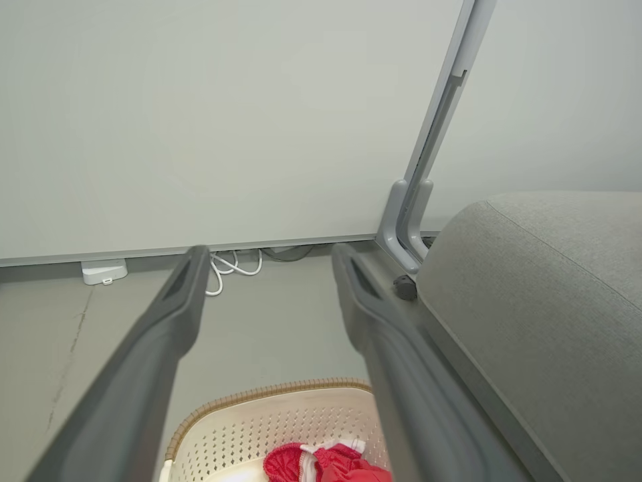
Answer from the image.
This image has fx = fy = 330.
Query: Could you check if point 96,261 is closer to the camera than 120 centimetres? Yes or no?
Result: Yes.
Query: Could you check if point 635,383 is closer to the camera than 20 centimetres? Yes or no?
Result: No.
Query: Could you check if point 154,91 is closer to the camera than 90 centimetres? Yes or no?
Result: Yes.
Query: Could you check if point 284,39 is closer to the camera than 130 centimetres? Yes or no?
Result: Yes.
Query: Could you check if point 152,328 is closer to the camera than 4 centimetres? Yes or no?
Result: No.
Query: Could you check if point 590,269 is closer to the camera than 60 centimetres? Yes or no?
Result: Yes.
